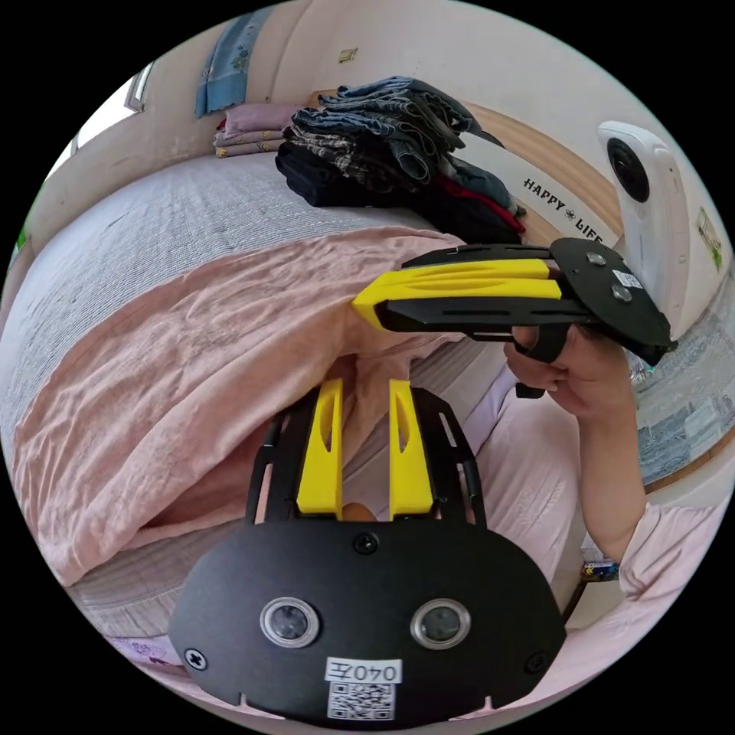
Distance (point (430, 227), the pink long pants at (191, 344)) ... 75.9 cm
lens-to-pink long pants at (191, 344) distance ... 19.1 cm
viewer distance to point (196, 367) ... 18.3 cm
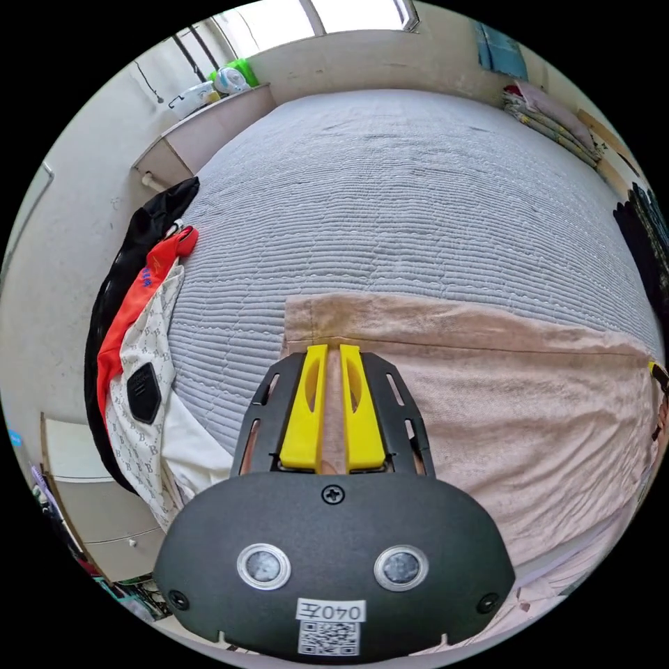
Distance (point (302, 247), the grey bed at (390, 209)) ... 15.1 cm
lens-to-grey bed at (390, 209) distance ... 26.4 cm
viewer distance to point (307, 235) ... 27.8 cm
